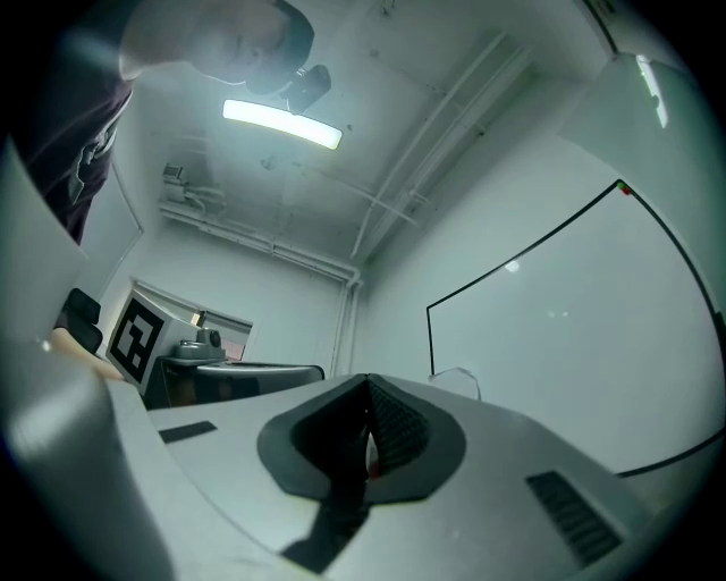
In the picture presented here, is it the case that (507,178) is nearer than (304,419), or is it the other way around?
(304,419)

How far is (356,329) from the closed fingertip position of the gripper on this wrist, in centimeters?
254.0

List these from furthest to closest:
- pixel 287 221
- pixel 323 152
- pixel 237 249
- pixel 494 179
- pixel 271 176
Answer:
pixel 287 221 → pixel 237 249 → pixel 271 176 → pixel 323 152 → pixel 494 179

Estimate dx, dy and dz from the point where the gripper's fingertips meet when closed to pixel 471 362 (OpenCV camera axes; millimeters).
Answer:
(484, 271, 575)

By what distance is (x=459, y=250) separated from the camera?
1.359 m

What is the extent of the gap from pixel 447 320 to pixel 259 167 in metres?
2.888

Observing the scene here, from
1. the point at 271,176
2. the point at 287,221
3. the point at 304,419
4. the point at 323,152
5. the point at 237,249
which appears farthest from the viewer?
the point at 287,221

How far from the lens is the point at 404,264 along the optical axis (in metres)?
2.159

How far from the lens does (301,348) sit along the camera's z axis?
2116 millimetres

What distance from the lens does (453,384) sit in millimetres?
715

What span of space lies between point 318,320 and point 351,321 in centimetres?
49.6

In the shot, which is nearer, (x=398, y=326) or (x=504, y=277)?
(x=504, y=277)

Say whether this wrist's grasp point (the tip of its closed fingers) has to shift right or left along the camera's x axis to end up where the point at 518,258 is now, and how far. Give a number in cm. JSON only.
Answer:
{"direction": "right", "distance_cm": 67.6}

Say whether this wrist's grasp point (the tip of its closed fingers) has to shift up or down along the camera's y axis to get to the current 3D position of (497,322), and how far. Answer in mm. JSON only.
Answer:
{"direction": "down", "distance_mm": 81}

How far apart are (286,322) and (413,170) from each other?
258.1cm

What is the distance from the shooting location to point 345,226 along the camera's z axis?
2735 millimetres

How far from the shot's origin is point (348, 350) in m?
2.371

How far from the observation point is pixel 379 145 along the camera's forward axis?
5.510ft

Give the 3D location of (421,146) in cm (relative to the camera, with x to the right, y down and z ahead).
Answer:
(63.2, -167.9, 159.1)

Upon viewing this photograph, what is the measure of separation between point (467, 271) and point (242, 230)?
276.1 centimetres

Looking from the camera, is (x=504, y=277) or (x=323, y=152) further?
(x=323, y=152)

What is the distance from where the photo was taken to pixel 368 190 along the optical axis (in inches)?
85.92

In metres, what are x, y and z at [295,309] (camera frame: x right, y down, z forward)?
(-1.005, 0.247, 2.310)

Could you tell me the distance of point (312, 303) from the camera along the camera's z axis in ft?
8.089

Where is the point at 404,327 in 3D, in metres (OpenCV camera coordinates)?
(0.397, 0.376, 1.766)

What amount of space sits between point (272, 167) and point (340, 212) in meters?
1.298

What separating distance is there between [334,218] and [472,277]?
7.311 feet
